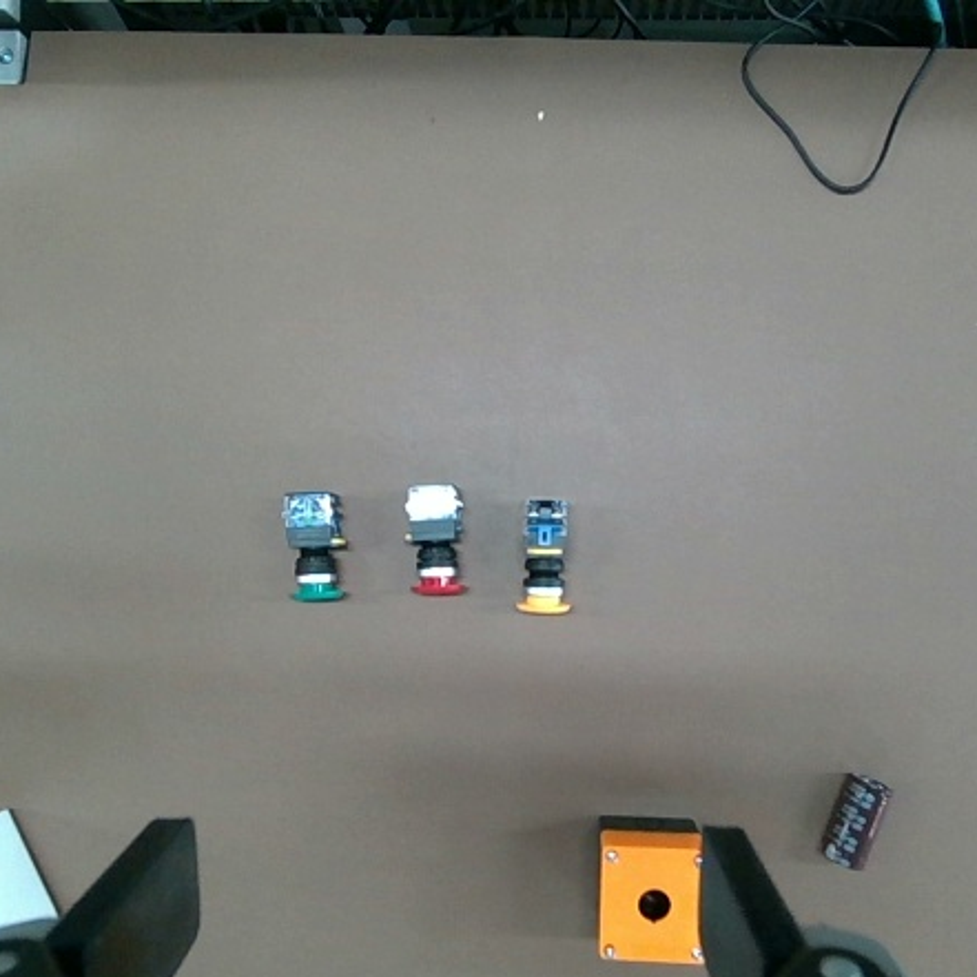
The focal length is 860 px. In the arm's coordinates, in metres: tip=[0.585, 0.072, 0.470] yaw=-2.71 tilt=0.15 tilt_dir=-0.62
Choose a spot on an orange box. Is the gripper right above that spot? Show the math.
Orange box: pixel (648, 854)
Going straight down, the gripper lands at: (541, 624)
Gap right in the picture ≈ 0.072 m
Gap up in the picture ≈ -0.150 m
Picture right, in the arm's axes = (cos(yaw), sin(yaw)) = (cos(-2.71), sin(-2.71)) = (-0.908, -0.418)
Picture up, in the arm's axes = (-sin(yaw), cos(yaw)) = (0.418, -0.908)
Move = gap right × picture right + gap up × picture up = 0.072 × (-0.908, -0.418) + (-0.150) × (0.418, -0.908) = (-0.128, 0.106) m
Target = tip + move = (0.585, 0.072) + (-0.128, 0.106) = (0.457, 0.178) m
Length of the move = √((-0.128)² + 0.106²) = 0.166 m
Lined up (within 0.02 m)? 0.166 ≥ 0.02, so no
